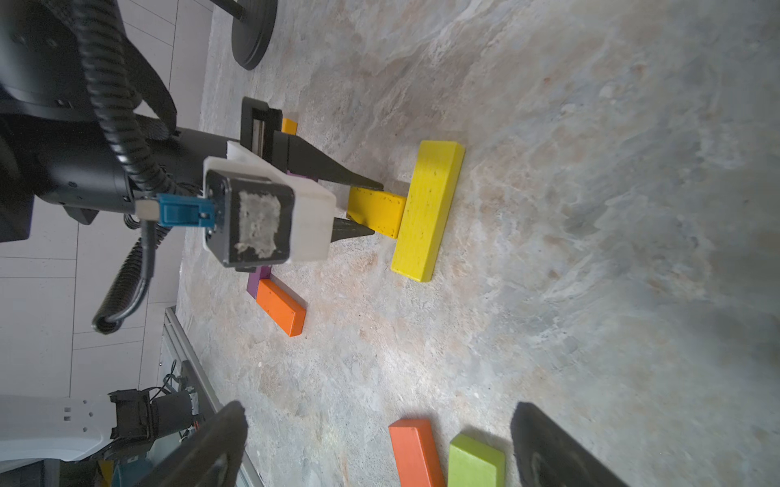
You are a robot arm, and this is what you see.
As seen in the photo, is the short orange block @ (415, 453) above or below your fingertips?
below
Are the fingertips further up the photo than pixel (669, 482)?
yes
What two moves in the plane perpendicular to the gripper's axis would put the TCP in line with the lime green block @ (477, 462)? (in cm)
5.9 cm right, 8.8 cm down
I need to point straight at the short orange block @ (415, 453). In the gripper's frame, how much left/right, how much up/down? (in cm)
2.5 cm right, 11.3 cm down
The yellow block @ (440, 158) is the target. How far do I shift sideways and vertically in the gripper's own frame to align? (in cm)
4.1 cm right, 6.1 cm up
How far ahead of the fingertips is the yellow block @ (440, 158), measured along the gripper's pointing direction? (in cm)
13.7 cm
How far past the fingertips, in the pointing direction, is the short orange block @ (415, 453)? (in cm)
5.2 cm
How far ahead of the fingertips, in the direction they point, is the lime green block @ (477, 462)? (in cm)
3.4 cm
